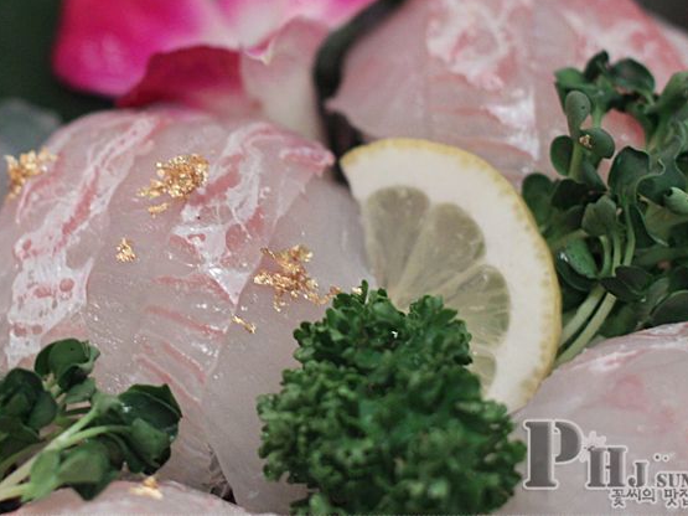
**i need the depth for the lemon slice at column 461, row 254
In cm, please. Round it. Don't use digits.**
Twenty-five centimetres

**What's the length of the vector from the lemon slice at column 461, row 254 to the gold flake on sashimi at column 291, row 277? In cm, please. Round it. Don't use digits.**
Three centimetres

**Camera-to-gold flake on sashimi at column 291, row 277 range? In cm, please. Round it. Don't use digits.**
Twenty-four centimetres

